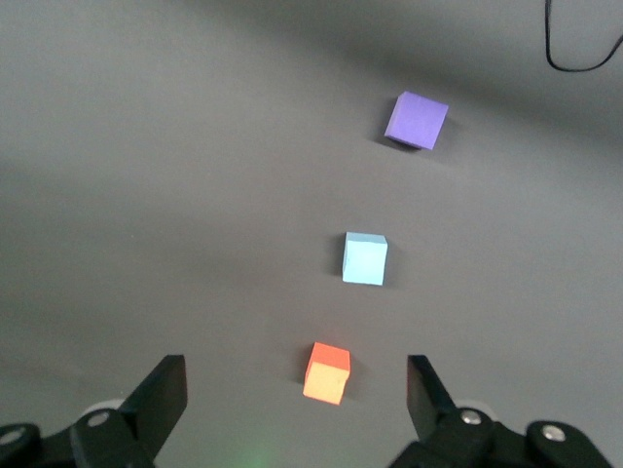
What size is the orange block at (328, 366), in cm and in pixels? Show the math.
True size ≈ 8.5 cm
Endpoints: (320, 400), (334, 347)
Apparent size = sqrt((334 - 320)^2 + (400 - 347)^2) = 55 px
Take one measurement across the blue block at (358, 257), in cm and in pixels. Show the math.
True size ≈ 5.9 cm
Endpoints: (343, 256), (384, 260)
Apparent size = sqrt((384 - 343)^2 + (260 - 256)^2) = 41 px
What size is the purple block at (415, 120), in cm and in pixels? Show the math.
True size ≈ 6.8 cm
Endpoints: (392, 112), (440, 129)
Apparent size = sqrt((440 - 392)^2 + (129 - 112)^2) = 51 px
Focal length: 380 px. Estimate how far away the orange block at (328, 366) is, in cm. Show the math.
Depth = focal length * true size / apparent size = 380 * 8.5 / 55 = 58.7 cm
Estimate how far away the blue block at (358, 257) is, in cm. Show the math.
Depth = focal length * true size / apparent size = 380 * 5.9 / 41 = 54.7 cm
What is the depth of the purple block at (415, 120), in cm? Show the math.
Depth = focal length * true size / apparent size = 380 * 6.8 / 51 = 50.7 cm
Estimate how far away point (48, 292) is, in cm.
65.3
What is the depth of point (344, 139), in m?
0.570
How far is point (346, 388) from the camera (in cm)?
65.9
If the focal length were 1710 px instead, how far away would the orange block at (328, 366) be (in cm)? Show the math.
Depth = focal length * true size / apparent size = 1710 * 8.5 / 55 = 264.3 cm
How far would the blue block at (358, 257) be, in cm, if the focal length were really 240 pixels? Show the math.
Depth = focal length * true size / apparent size = 240 * 5.9 / 41 = 34.5 cm
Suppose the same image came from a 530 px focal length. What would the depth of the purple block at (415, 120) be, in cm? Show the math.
Depth = focal length * true size / apparent size = 530 * 6.8 / 51 = 70.7 cm
